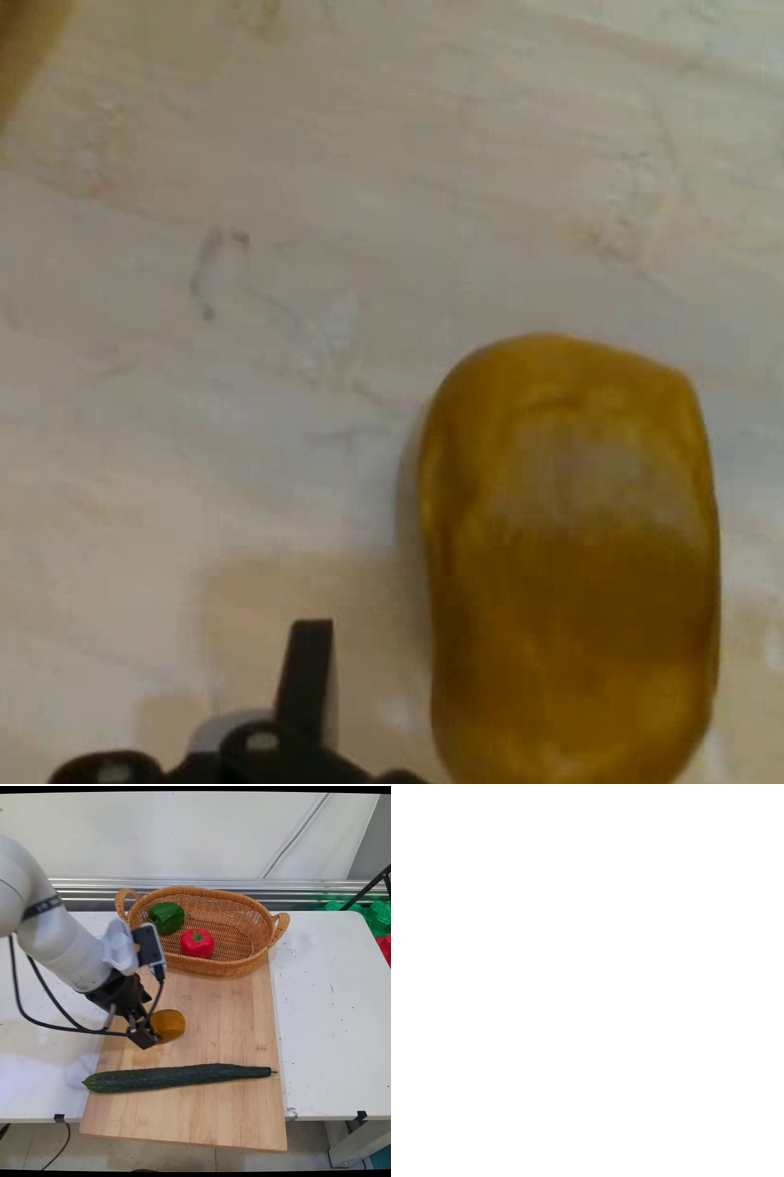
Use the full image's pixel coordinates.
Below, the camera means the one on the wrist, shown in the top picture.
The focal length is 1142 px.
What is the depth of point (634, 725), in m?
0.205
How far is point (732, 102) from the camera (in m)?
0.268
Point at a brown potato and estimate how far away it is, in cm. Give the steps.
Pixel: (571, 571)
Endpoints: (431, 591), (720, 571)
Span in pixels = sqrt((720 - 431)**2 + (591 - 571)**2) = 290 px
True span ~ 5.3 cm
Depth = focal length * true span / span in pixels = 1142 * 5.3 / 290 = 20.9 cm
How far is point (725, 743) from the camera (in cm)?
24.9
